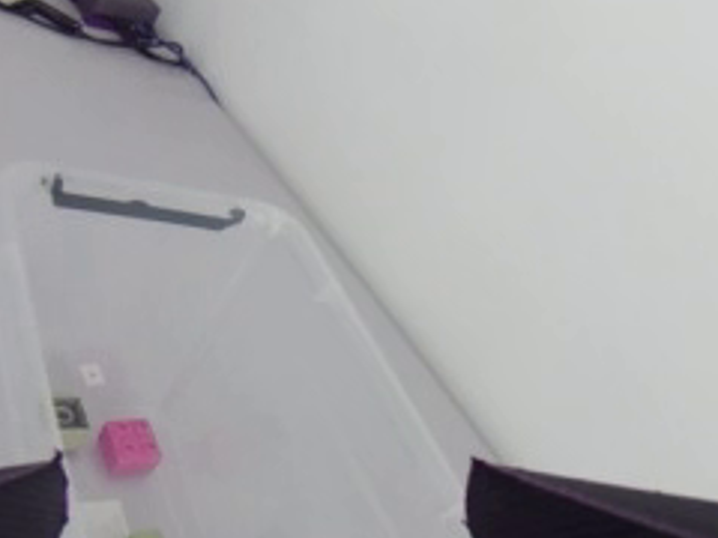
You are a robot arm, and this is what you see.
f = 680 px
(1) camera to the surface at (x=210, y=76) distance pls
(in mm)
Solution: 986 mm
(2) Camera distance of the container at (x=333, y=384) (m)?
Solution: 0.365 m
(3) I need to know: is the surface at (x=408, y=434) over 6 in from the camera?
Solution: yes
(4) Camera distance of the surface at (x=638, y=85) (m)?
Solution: 0.582 m
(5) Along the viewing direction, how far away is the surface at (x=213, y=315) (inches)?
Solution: 17.1 in
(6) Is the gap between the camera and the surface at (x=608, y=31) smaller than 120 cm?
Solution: yes
